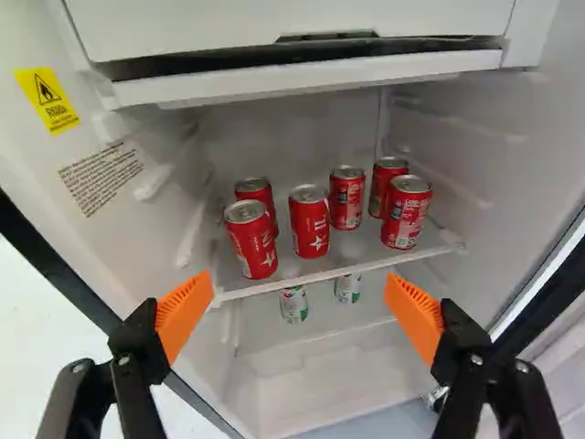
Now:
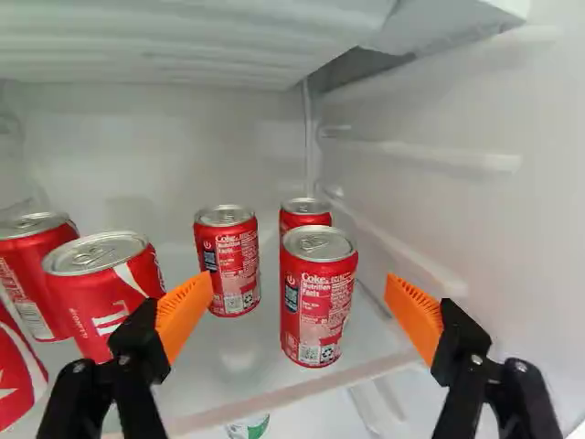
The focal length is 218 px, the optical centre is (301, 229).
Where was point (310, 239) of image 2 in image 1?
[406, 182]
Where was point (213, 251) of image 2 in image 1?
[346, 192]
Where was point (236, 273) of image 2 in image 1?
[355, 205]
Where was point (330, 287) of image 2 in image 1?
[419, 205]
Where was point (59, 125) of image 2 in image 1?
[223, 119]
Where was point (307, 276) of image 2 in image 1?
[408, 200]
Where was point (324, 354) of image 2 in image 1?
[410, 241]
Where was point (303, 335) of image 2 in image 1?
[400, 231]
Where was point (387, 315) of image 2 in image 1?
[439, 227]
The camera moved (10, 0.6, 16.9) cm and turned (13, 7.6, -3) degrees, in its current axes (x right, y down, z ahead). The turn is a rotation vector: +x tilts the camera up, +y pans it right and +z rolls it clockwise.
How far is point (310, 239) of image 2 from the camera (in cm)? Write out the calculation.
Same point in image 1: (406, 182)
Lens distortion: small
Corrected for the turn = (406, 182) rotated by (-13, -7.6, 3) degrees = (372, 238)
Shift in x = 372 - 310 = 62 px
Pixels from centre = 372 - 301 = 71 px
Depth = (focal length * move right - pixels from centre * move ahead) / shift = (218 * 10 - 71 * 16.9) / 62 = (2180 - 1199.9) / 62 = 980.1 / 62 = 15.8 cm
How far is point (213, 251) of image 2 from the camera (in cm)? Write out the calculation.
Same point in image 1: (346, 192)
Lens distortion: small
Corrected for the turn = (346, 192) rotated by (-13, -7.6, 3) degrees = (317, 244)
Shift in x = 317 - 213 = 104 px
Pixels from centre = 317 - 301 = 16 px
Depth = (focal length * move right - pixels from centre * move ahead) / shift = (218 * 10 - 16 * 16.9) / 104 = (2180 - 270.4) / 104 = 1909.6 / 104 = 18.4 cm
